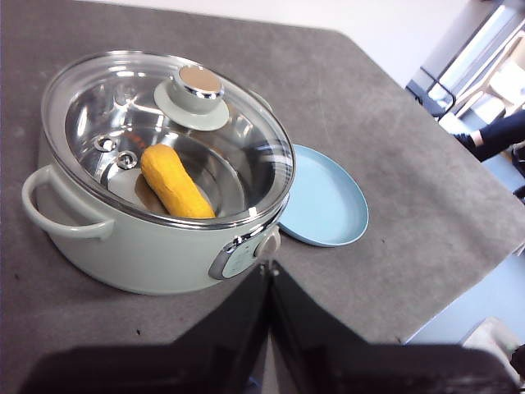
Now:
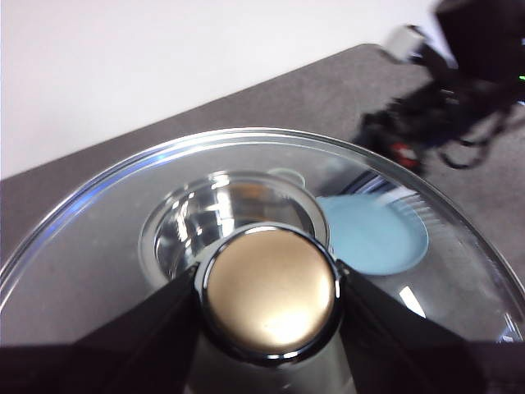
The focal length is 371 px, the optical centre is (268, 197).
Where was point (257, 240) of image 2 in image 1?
moved
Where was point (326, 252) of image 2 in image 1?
moved
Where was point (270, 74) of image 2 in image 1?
[241, 13]
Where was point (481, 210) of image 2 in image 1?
[410, 215]
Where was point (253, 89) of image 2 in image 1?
[219, 19]
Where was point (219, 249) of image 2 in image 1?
moved
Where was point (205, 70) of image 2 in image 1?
out of view
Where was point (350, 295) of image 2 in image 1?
on the gripper
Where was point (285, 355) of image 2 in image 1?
moved
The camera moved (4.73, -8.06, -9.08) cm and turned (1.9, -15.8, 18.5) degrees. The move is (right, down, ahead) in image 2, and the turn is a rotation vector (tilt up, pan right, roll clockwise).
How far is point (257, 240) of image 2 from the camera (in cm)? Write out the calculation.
Same point in image 1: it moved, so can't triangulate
Depth by eye ~ 10.9 cm
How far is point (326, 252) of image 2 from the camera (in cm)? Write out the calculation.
Same point in image 1: it moved, so can't triangulate
Depth by eye ~ 11.0 cm
